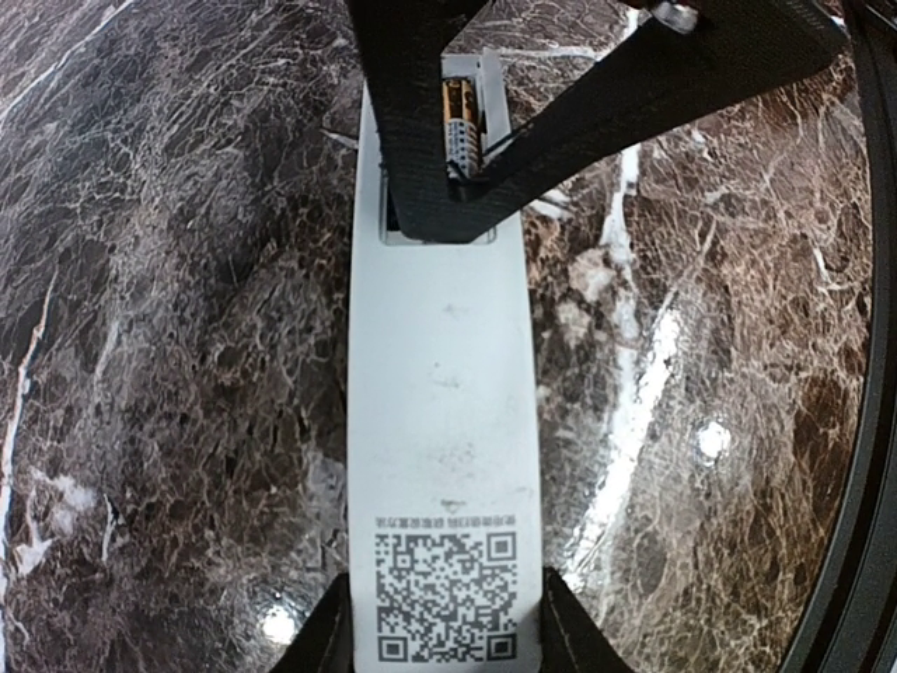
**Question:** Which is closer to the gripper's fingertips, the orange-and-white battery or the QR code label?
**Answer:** The QR code label

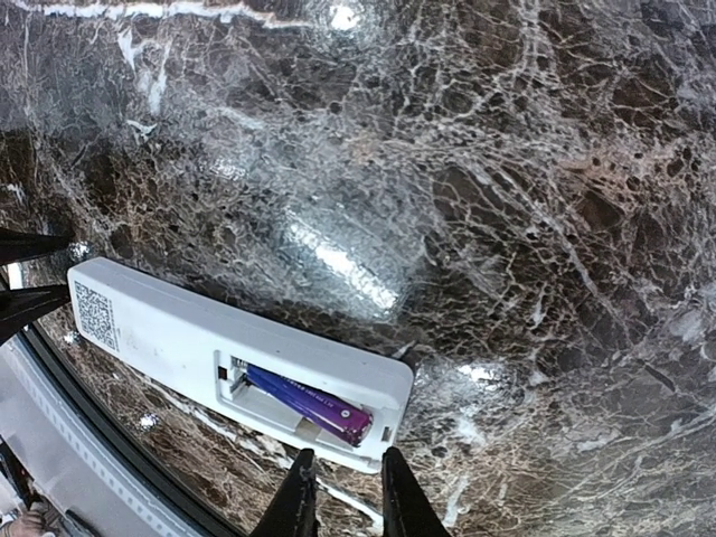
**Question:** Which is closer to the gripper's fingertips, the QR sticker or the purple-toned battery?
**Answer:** The purple-toned battery

